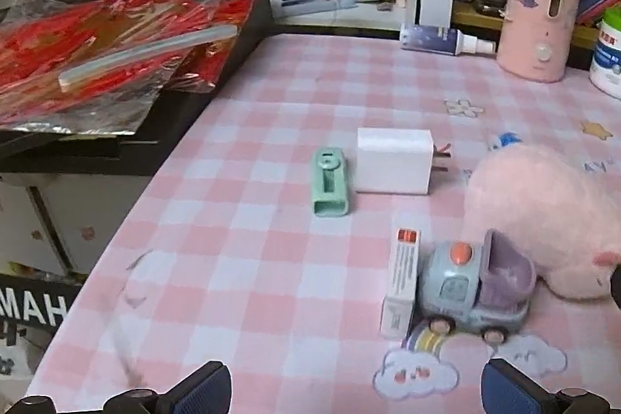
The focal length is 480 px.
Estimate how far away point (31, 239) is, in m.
1.005
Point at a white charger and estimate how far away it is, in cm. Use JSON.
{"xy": [393, 157], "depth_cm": 32.2}
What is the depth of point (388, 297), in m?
0.236
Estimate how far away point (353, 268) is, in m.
0.292
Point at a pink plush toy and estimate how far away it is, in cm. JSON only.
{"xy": [554, 213], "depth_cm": 24.3}
